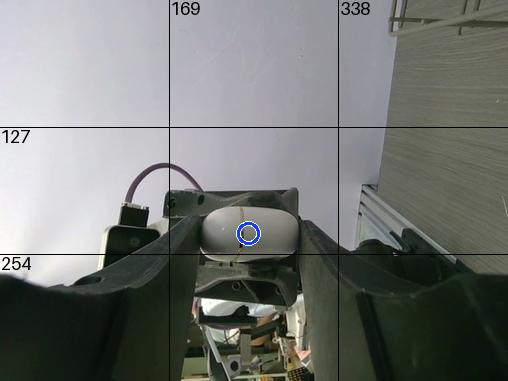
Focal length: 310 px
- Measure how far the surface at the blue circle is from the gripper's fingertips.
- Approximately 0.019 m.
